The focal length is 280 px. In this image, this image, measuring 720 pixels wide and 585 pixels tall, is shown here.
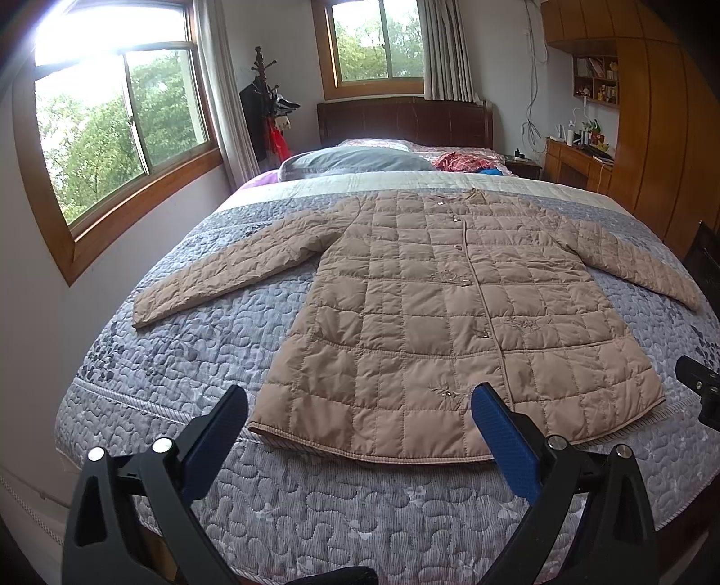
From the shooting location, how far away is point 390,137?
2.42 meters

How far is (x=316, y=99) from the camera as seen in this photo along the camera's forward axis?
7.425 ft

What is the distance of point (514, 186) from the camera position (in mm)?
687

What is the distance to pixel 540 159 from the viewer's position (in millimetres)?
2293

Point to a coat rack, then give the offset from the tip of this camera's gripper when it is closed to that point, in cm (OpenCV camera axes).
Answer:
(266, 104), offset (-80.0, -178.0, 167.6)

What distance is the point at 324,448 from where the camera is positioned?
8.65 inches

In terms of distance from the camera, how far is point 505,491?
0.18m

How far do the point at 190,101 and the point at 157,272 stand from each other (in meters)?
1.88

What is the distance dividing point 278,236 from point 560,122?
3.41 meters

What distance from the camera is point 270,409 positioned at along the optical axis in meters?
0.23

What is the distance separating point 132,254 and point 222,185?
3.072 feet

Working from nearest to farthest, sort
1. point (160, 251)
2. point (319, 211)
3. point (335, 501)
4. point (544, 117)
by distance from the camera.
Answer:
point (335, 501) < point (319, 211) < point (160, 251) < point (544, 117)

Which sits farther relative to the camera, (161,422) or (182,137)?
(182,137)

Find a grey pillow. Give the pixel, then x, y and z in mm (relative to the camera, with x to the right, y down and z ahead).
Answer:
(356, 160), at (-12, -634, 1079)

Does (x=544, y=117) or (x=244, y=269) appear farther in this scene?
(x=544, y=117)

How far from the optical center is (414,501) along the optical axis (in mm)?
193

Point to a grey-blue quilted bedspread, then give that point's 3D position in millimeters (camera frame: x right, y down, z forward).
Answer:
(189,342), at (-252, 54, 354)

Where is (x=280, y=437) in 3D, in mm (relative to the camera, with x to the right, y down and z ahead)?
(-71, 118, 223)

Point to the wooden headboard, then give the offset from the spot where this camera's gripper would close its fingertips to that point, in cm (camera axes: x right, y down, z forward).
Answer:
[405, 122], offset (46.9, -188.6, 216.3)

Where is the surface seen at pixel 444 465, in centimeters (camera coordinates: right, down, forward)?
(7.8, 14.5, 21.3)

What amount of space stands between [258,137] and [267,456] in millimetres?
2504

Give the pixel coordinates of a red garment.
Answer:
[464,161]

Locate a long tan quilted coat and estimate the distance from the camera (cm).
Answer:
(432,315), 32.5 cm
